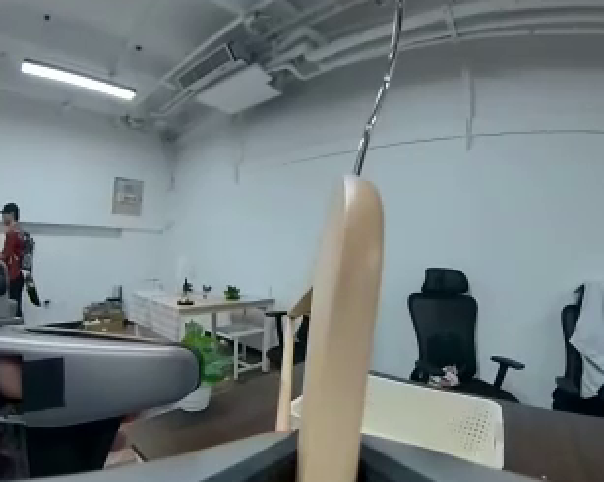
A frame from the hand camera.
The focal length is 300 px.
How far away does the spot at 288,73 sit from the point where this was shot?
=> 310.1 centimeters.
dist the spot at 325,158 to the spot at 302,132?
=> 47.9 centimeters.
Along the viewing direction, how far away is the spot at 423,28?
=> 185.2 centimeters.
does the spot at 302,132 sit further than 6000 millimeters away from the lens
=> No.
